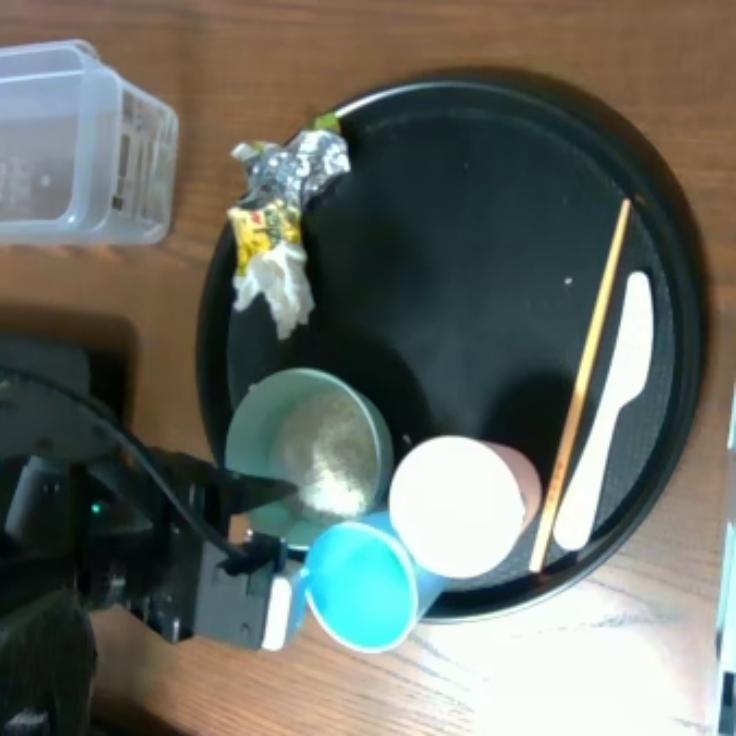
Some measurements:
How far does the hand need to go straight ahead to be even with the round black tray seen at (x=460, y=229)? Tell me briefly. Roughly 0.408 m ahead of the tips.
